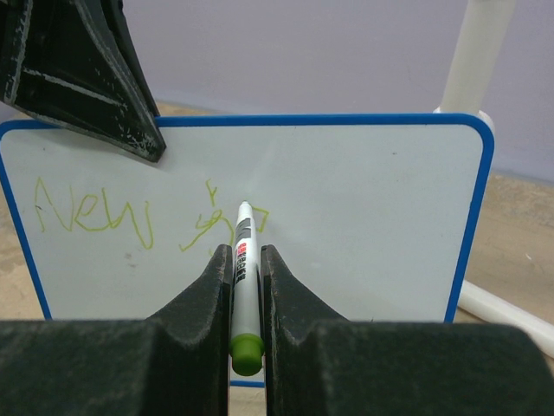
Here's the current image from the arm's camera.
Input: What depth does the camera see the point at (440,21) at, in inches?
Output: 18.4 inches
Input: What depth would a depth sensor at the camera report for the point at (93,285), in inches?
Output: 10.1 inches
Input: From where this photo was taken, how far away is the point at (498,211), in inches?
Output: 18.5 inches
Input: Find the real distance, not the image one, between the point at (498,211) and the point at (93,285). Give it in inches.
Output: 17.9 inches
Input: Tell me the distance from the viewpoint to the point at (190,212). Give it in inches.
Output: 9.2 inches
